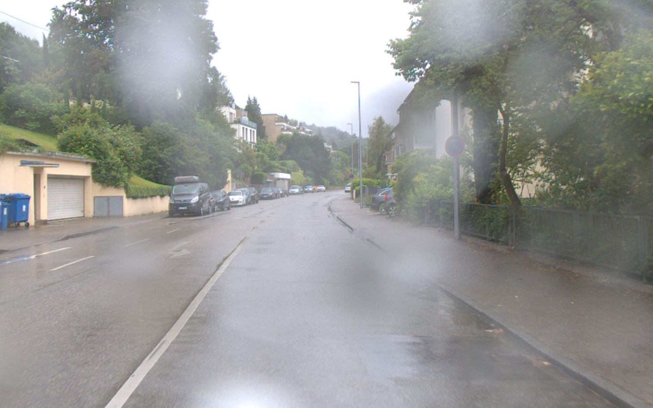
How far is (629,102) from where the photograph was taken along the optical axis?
9.67 metres

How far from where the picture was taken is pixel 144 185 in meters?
48.1

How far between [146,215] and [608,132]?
37.4 metres

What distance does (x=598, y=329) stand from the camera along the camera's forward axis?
25.7 feet

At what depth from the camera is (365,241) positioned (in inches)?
850

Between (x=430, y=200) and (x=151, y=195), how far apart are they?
2487cm

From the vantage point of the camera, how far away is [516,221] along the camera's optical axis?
16.7 metres

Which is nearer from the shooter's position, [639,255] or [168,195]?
[639,255]

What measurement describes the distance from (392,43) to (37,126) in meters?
44.0

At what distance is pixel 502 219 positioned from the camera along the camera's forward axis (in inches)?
678

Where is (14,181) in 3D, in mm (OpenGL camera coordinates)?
(-13268, 909, -30510)

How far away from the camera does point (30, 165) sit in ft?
102

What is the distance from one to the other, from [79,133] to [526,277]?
3299 centimetres

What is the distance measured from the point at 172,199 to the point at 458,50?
31092mm

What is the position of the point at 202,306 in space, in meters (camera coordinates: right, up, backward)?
(-1.62, -1.27, -9.48)

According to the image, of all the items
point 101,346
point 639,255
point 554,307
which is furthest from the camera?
point 639,255

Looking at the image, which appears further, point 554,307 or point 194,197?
point 194,197

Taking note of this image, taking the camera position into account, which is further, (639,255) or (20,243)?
(20,243)

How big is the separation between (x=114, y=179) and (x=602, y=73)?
1349 inches

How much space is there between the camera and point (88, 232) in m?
28.1

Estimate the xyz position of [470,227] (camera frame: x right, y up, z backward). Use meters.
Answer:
(4.04, -0.63, -20.62)

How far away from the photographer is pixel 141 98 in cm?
6105

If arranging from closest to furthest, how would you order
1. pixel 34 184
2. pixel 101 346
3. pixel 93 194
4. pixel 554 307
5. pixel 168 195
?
1. pixel 101 346
2. pixel 554 307
3. pixel 34 184
4. pixel 93 194
5. pixel 168 195
